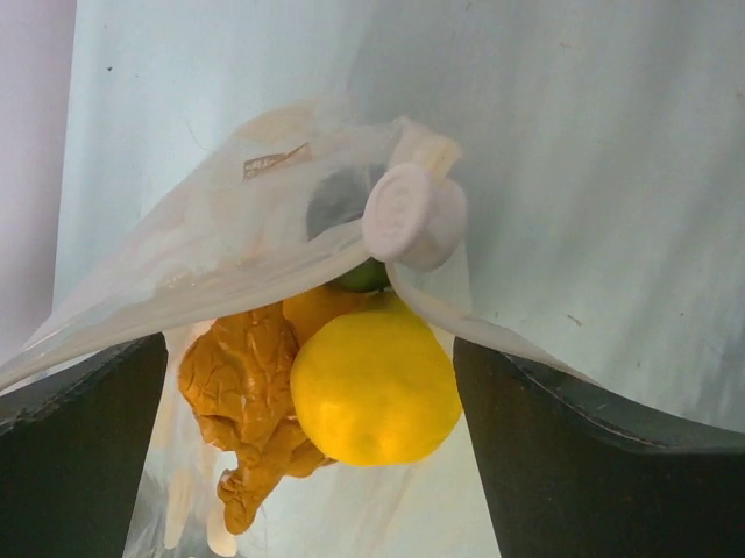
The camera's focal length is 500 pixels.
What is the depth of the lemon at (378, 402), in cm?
20.8
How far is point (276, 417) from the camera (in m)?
0.224
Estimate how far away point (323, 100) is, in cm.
32.1
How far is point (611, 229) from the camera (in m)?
0.217
